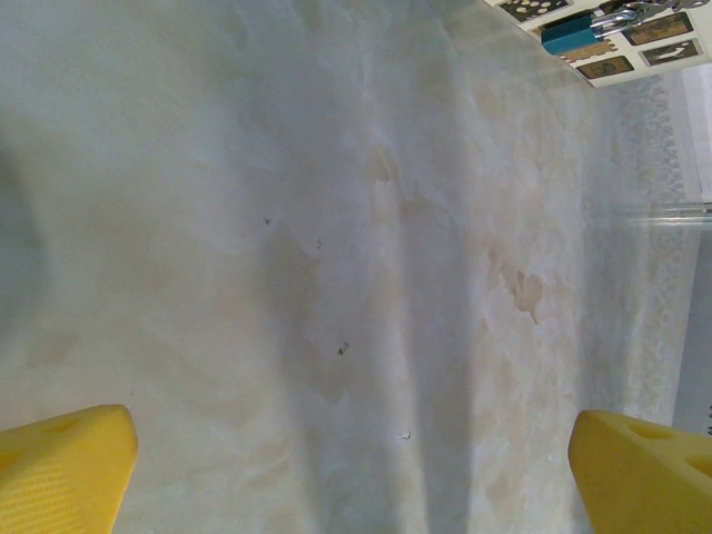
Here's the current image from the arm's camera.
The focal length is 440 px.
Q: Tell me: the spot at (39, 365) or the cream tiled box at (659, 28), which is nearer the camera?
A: the spot at (39, 365)
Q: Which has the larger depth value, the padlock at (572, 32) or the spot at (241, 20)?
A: the padlock at (572, 32)
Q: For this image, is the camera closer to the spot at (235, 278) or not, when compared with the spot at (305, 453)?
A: yes
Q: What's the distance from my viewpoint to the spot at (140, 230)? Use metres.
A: 0.105 meters
